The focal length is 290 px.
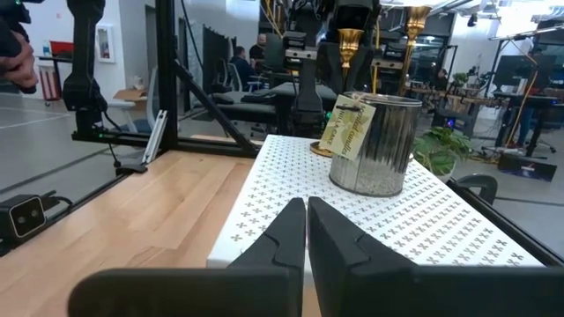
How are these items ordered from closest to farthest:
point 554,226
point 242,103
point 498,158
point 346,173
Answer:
point 346,173
point 242,103
point 554,226
point 498,158

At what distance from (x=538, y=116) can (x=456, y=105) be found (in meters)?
1.022

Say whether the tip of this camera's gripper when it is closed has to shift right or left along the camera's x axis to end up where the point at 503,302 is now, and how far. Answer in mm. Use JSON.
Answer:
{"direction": "right", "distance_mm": 17}

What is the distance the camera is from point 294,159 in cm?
36.1

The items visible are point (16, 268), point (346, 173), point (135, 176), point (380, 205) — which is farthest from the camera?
point (135, 176)

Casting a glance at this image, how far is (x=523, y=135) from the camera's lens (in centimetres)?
350.3

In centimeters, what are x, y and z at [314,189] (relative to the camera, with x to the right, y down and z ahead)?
(3.2, 2.8, 27.5)

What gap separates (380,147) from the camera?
25.4 cm

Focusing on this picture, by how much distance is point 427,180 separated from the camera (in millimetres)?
311

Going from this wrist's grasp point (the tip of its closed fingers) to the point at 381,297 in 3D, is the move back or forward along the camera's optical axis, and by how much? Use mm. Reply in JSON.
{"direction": "back", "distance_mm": 63}

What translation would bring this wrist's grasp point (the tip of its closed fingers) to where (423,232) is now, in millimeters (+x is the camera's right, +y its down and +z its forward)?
(97, 36, 105)

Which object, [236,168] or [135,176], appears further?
[236,168]

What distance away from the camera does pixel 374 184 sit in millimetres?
266

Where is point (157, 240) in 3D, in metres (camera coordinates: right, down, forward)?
(-0.177, 0.115, 0.406)

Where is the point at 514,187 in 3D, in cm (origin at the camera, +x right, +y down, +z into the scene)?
(242.2, 27.5, 292.5)

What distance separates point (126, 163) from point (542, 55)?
4541mm

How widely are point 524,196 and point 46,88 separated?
655.5cm

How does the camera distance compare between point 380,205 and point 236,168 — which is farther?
point 236,168

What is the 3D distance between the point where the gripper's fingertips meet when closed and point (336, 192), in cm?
16.8

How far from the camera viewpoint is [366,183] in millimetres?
267

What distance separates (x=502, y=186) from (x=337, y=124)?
350.6 centimetres

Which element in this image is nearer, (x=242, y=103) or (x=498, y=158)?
(x=242, y=103)

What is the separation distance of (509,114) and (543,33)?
47.25 inches

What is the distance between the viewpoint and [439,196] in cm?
27.6

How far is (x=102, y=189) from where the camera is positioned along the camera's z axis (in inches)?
21.20

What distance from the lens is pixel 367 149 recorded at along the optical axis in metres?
0.256

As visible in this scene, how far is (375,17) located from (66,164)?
3.184m
